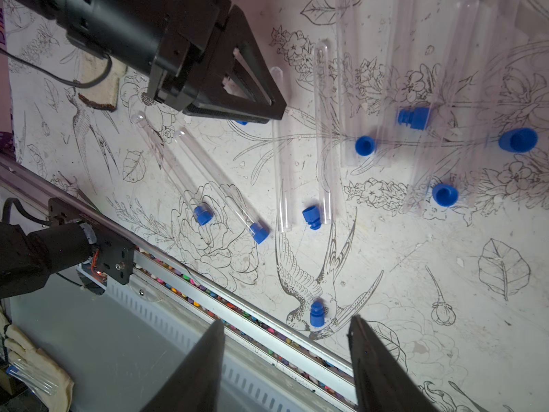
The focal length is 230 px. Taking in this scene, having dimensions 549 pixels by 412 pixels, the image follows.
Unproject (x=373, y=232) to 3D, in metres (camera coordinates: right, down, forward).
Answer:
(0.095, 0.023, 0.215)

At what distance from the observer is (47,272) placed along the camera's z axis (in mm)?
335

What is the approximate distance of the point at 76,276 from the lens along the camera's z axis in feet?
1.490

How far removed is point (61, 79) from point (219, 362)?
465 mm

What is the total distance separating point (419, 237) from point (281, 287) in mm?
154

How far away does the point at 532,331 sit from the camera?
0.584 ft

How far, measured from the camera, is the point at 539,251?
166mm

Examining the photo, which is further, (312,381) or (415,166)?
(312,381)

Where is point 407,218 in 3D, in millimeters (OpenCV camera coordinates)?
(120, 10, 201)

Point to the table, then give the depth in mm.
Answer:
[463, 303], 195 mm

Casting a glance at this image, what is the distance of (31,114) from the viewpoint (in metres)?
0.415

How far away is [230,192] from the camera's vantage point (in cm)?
27.4

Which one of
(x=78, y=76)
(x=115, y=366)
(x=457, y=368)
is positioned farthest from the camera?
(x=115, y=366)

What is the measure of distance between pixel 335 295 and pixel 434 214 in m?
0.122

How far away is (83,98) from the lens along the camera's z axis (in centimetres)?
33.3

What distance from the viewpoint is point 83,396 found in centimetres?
53.9

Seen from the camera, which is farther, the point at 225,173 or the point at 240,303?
the point at 240,303

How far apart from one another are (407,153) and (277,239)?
5.99 inches
